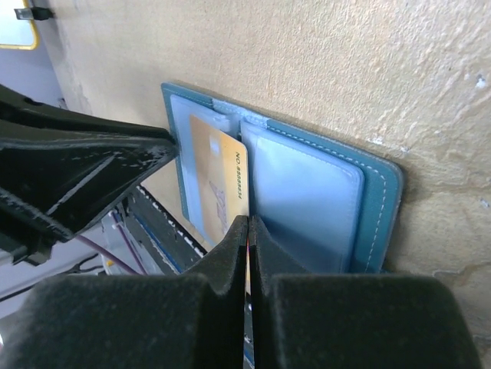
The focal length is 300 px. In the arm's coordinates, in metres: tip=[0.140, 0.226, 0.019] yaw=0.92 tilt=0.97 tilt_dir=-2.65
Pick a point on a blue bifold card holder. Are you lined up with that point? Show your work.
Blue bifold card holder: at (324, 196)
Going straight down, the gripper lands at: (263, 213)
Gap right in the image ≈ 0.039 m
Gap up in the image ≈ 0.032 m
Image right, in the arm's axes = (cos(yaw), sin(yaw)) = (cos(0.92), sin(0.92)) = (0.606, 0.796)
Image up, in the arm's axes = (-sin(yaw), cos(yaw)) = (-0.796, 0.606)
Move = gap right * image right + gap up * image up = 0.039 * (0.606, 0.796) + 0.032 * (-0.796, 0.606) = (-0.002, 0.050) m
New position = tip + move = (0.140, 0.226) + (-0.002, 0.050) = (0.138, 0.276) m
Length of the move = sqrt((-0.002)^2 + 0.050^2) = 0.050 m
Lined up (within 0.02 m)? 0.050 >= 0.02, so no
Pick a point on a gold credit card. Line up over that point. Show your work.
Gold credit card: at (220, 157)
Going straight down, the gripper lands at: (263, 213)
Gap right in the image ≈ -0.024 m
Gap up in the image ≈ 0.026 m
Image right, in the arm's axes = (cos(yaw), sin(yaw)) = (cos(0.92), sin(0.92)) = (0.606, 0.796)
Image up, in the arm's axes = (-sin(yaw), cos(yaw)) = (-0.796, 0.606)
Move = gap right * image right + gap up * image up = -0.024 * (0.606, 0.796) + 0.026 * (-0.796, 0.606) = (-0.035, -0.003) m
New position = tip + move = (0.140, 0.226) + (-0.035, -0.003) = (0.105, 0.223) m
Length of the move = sqrt((-0.035)^2 + (-0.003)^2) = 0.035 m
Lined up before moving (within 0.02 m)? 0.035 >= 0.02, so no
